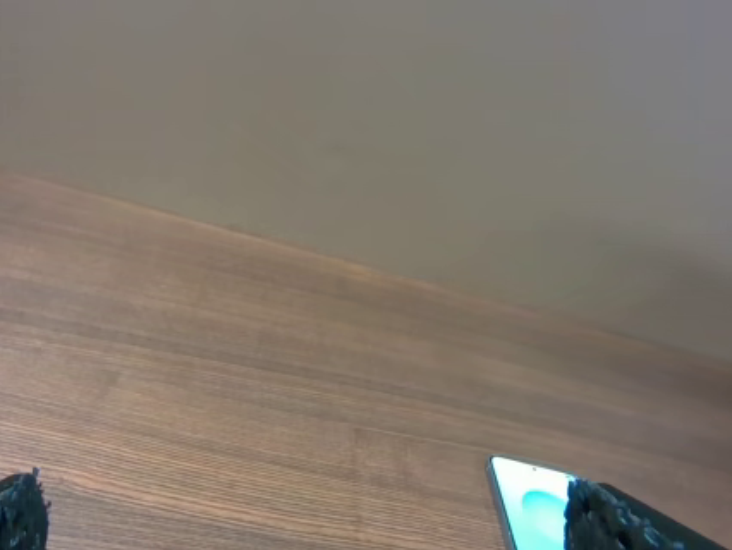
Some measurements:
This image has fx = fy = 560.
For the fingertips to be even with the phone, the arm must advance 21.9 cm.
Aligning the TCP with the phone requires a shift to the right.
